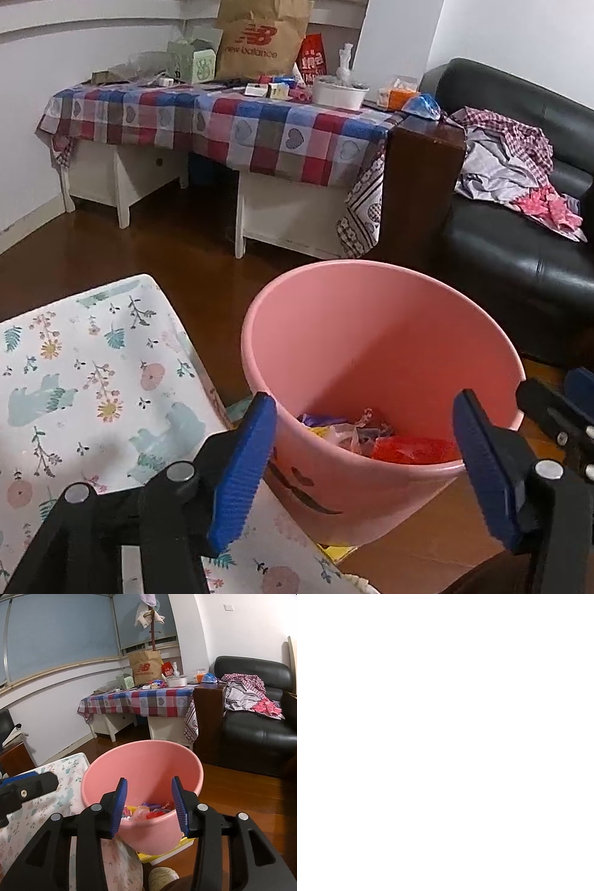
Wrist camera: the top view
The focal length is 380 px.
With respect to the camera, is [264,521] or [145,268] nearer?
[264,521]

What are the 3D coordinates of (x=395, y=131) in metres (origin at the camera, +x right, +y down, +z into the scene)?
(0.217, -0.388, 0.800)

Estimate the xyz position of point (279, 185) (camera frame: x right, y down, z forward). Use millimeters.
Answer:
(-58, -323, 1067)

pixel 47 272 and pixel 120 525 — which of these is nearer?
pixel 120 525

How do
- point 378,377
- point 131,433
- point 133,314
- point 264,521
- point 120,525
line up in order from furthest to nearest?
point 378,377
point 133,314
point 131,433
point 264,521
point 120,525

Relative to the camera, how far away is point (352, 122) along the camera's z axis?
0.872 metres

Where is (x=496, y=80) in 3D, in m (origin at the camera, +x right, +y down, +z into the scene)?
(0.682, -0.803, 1.063)

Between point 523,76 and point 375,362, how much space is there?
56.30 inches

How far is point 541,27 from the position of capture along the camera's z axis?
3.185 ft

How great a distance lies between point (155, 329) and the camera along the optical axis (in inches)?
11.64

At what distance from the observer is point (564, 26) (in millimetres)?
923

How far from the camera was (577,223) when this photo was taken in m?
0.925

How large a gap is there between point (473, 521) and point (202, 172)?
65.94 inches

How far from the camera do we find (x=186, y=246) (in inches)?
51.15

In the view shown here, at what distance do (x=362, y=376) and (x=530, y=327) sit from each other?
2.467 ft

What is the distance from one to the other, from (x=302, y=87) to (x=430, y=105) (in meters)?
0.438

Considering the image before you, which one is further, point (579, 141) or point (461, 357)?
point (579, 141)

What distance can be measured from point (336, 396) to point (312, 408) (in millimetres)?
35

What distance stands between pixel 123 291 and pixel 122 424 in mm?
131

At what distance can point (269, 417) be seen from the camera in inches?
4.52

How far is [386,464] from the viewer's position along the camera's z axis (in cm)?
18.9

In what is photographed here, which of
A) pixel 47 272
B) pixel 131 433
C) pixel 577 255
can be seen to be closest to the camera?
pixel 131 433

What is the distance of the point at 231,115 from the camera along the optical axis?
3.092 feet
